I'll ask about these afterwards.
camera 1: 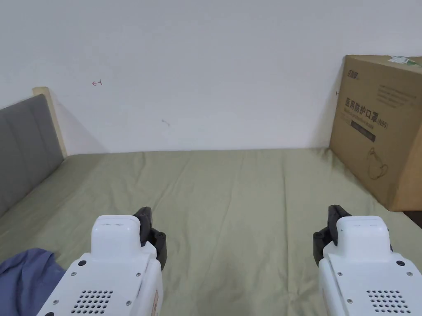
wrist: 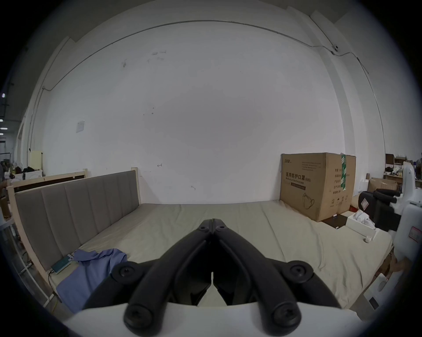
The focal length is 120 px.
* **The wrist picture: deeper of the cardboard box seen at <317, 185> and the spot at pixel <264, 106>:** The spot at pixel <264, 106>.
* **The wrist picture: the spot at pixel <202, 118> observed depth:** 113.5 centimeters.
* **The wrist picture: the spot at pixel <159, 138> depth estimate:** 113.3 centimeters.
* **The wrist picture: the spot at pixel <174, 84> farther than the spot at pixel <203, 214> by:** 17.2 centimeters.
